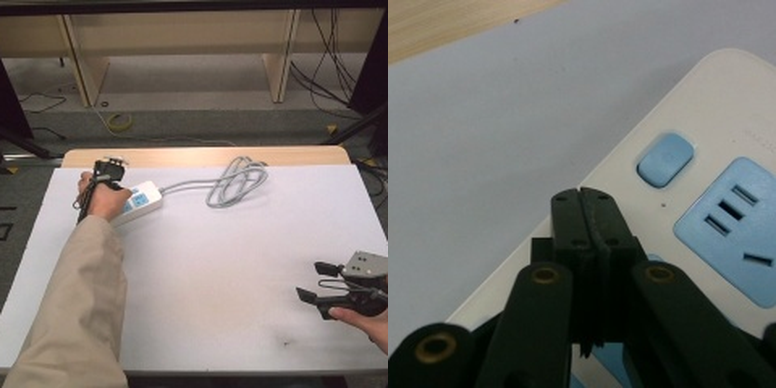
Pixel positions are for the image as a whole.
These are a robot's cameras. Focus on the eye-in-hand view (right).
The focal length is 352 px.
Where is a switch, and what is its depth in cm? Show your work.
Location: (666, 157)
Edge pixels: (644, 180), (683, 139)
Size in pixels = √((683 − 644)² + (180 − 139)²) = 57 px
Real size ≈ 1.8 cm
Depth = focal length × real size ÷ size in pixels = 352 × 1.8 ÷ 57 = 11.1 cm
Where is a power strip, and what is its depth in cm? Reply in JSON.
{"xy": [726, 146], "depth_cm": 11.1}
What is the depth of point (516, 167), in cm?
15.6
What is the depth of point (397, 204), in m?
0.161
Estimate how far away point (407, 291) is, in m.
0.147
